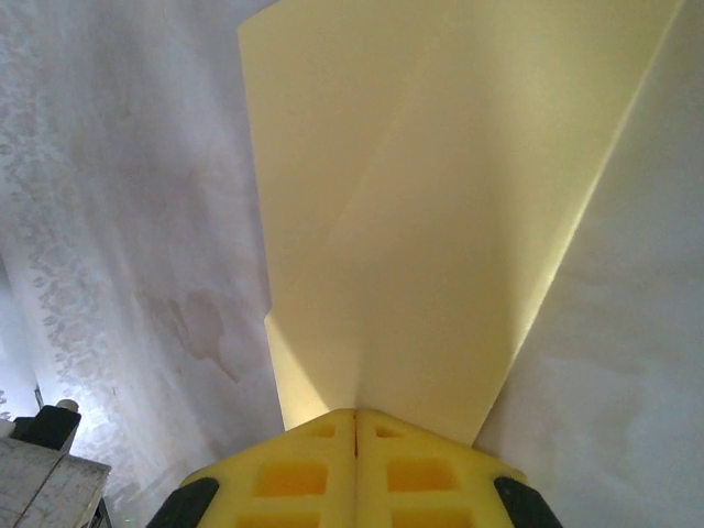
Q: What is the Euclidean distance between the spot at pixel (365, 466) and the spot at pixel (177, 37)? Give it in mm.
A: 110 mm
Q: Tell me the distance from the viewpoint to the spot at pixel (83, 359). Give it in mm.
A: 303 mm
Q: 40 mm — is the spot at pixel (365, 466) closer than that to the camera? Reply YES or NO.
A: NO
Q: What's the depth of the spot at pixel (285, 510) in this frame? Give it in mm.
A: 58 mm
